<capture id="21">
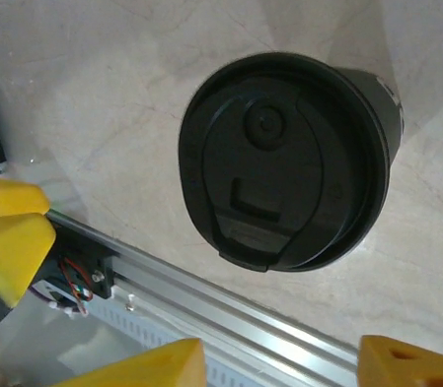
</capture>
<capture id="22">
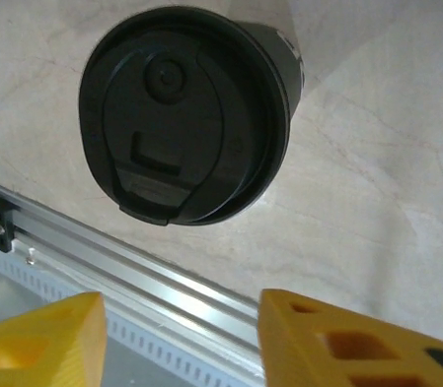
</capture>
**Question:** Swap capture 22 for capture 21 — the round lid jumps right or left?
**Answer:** right

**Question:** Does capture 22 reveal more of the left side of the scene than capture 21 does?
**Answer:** no

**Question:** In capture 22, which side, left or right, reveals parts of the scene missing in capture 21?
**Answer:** right

